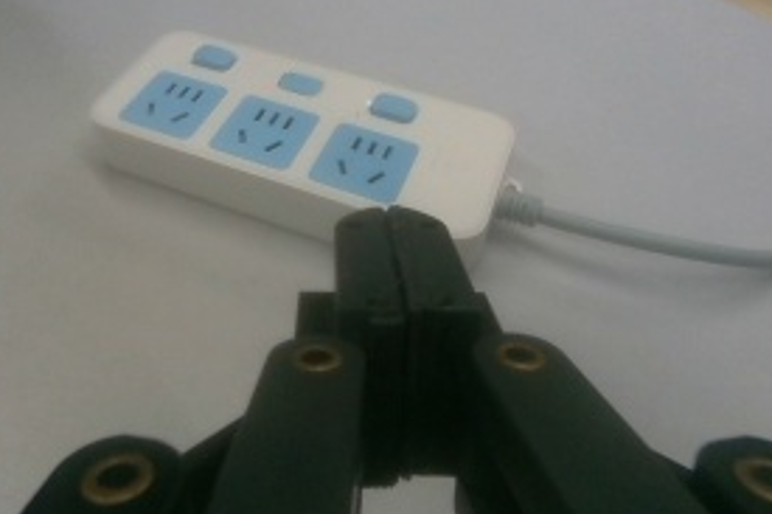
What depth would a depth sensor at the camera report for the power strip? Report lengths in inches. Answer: around 9.4 inches
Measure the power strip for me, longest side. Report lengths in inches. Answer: around 6.5 inches
